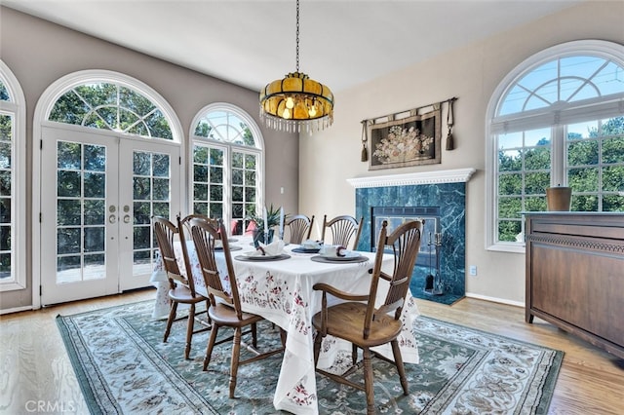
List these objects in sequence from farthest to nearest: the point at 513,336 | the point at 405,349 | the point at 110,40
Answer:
the point at 110,40, the point at 513,336, the point at 405,349

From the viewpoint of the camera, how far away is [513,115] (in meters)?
3.51

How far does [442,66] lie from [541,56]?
3.49ft

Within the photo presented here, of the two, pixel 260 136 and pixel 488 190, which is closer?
pixel 488 190

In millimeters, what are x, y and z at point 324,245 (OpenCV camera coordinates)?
(87, 274, 2256)

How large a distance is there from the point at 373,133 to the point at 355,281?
3.33m

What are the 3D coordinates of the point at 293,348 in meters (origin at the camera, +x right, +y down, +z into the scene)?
(-0.09, 0.69, 1.55)

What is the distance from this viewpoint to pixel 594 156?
10.1 feet

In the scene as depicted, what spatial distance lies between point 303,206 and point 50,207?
3.62m

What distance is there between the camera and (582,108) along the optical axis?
3.11 m

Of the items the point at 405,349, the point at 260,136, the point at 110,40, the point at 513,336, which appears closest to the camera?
the point at 405,349

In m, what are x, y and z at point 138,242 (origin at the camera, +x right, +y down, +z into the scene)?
(-2.20, 0.44, 4.03)

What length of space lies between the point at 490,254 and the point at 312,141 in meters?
3.40

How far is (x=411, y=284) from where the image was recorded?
170 inches

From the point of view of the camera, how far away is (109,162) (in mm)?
3770

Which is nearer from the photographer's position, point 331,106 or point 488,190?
point 331,106

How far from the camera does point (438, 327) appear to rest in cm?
277

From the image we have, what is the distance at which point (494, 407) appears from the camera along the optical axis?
165 centimetres

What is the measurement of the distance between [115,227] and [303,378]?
330 cm

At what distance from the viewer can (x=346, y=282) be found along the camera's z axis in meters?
1.83

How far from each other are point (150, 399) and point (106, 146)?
311cm

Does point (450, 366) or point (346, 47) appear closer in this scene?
point (450, 366)

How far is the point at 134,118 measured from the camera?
4.04 metres
